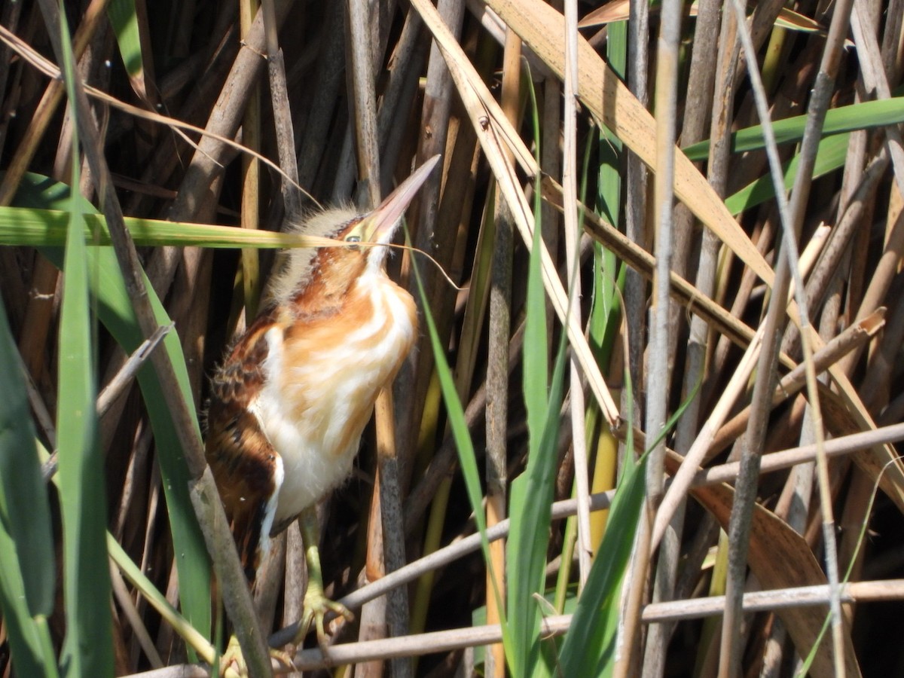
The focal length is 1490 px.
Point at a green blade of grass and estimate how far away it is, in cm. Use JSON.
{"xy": [153, 398], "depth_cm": 68.6}
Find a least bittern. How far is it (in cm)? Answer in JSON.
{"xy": [311, 383], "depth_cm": 90.1}
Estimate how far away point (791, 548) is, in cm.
79.1
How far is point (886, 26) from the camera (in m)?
0.856
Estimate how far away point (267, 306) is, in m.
0.948
